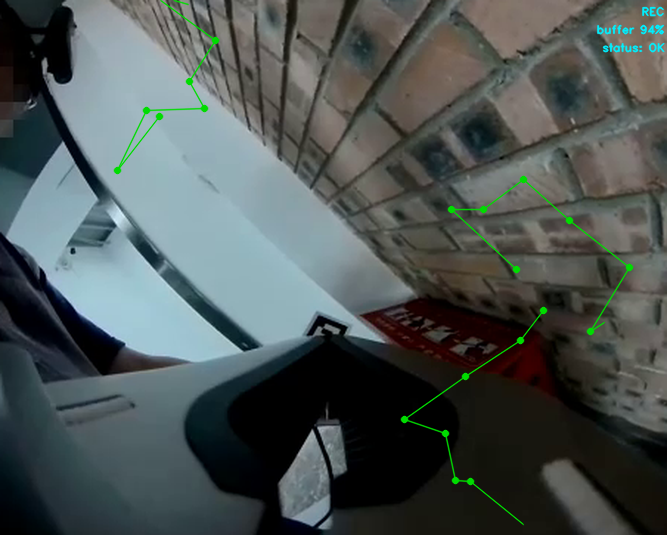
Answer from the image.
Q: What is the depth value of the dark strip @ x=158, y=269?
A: 672 mm
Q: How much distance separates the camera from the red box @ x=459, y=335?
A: 419 mm
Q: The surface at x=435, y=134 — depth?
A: 173 mm
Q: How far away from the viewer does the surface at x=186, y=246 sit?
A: 686 mm
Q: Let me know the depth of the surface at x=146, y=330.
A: 832 mm
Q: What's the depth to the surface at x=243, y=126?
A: 528 mm
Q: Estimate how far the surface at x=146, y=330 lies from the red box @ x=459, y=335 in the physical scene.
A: 1164 mm
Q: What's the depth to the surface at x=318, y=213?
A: 620 mm
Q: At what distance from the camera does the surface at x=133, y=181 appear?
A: 599 mm
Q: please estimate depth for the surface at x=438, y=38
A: 94 mm
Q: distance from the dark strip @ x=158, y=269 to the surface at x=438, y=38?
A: 913 mm
